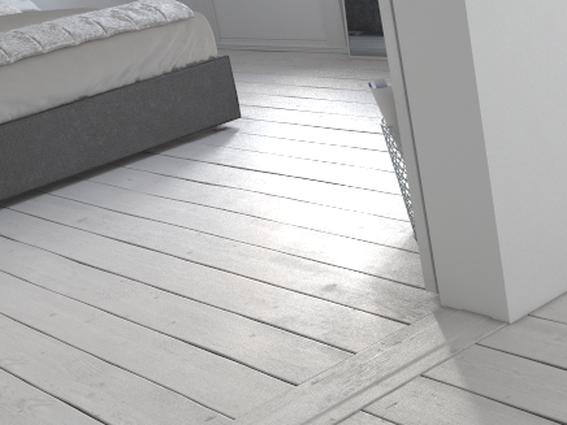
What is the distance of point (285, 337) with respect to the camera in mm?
2812

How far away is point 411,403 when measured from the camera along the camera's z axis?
2.36 meters

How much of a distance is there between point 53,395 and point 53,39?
7.08 ft

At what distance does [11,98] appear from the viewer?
4.42m

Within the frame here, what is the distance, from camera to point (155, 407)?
258 centimetres

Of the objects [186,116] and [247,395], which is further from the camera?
[186,116]

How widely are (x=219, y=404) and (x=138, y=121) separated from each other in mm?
2438

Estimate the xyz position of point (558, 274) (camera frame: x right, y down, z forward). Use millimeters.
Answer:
(656, 149, 2719)

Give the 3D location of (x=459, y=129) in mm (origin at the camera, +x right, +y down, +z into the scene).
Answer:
(393, -186, 2553)

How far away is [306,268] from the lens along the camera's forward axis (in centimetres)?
324

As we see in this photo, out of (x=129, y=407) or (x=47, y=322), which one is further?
(x=47, y=322)

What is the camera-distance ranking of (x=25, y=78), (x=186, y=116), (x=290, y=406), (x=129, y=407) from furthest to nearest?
(x=186, y=116)
(x=25, y=78)
(x=129, y=407)
(x=290, y=406)

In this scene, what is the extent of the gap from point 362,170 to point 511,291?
150 centimetres

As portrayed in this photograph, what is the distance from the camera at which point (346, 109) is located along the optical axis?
5027mm

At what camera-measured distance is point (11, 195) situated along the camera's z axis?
4493 millimetres

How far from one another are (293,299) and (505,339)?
67 cm

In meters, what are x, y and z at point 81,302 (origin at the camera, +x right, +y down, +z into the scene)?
(-0.58, 0.26, 3.34)

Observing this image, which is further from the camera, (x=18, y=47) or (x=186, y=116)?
(x=186, y=116)

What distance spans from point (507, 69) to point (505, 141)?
158mm

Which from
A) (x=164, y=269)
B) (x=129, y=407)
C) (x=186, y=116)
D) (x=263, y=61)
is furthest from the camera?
(x=263, y=61)

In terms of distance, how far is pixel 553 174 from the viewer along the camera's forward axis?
2.66 metres

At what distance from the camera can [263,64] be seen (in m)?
6.49

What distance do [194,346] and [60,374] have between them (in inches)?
13.1
